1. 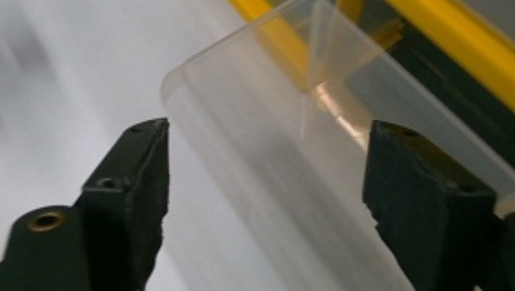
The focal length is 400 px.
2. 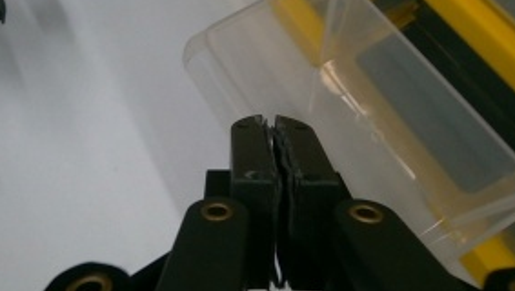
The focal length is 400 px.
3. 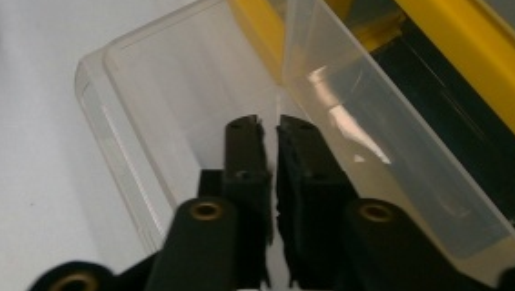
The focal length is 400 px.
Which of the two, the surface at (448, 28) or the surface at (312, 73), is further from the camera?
surface at (312, 73)
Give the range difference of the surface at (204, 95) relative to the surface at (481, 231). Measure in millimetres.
108
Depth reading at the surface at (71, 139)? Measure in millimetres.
212
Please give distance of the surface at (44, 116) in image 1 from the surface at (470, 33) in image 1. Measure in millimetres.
252
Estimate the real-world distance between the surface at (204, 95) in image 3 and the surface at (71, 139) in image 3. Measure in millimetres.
77
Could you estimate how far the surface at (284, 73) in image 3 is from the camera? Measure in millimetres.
186
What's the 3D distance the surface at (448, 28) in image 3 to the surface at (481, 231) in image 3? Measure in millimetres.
56
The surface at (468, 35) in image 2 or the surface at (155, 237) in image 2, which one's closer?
surface at (468, 35) in image 2
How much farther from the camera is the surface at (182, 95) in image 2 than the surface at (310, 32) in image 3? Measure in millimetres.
123
